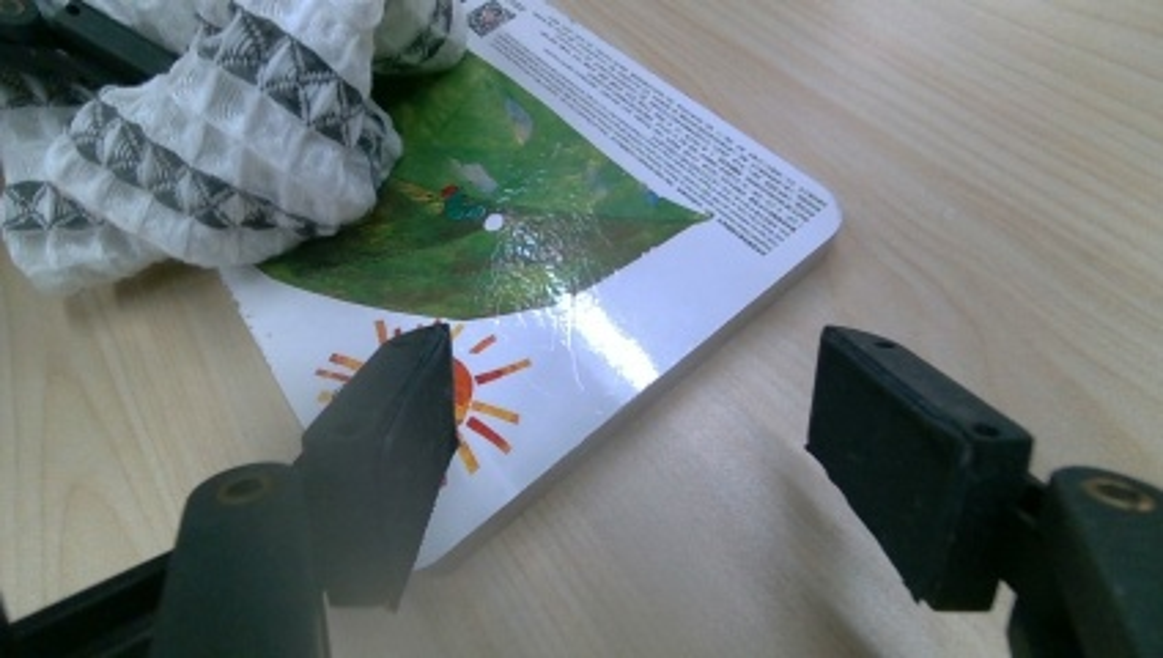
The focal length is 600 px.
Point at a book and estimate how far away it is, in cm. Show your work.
Pixel: (588, 226)
Edge pixels: (296, 415), (683, 96)
Size in pixels = √((683 − 296)² + (415 − 96)²) = 502 px
True size ≈ 12.6 cm
Depth = focal length × true size ÷ size in pixels = 600 × 12.6 ÷ 502 = 15.1 cm
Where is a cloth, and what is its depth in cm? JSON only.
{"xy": [207, 165], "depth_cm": 13.0}
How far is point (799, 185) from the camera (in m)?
0.142
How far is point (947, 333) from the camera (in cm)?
13.0
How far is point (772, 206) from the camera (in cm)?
14.0
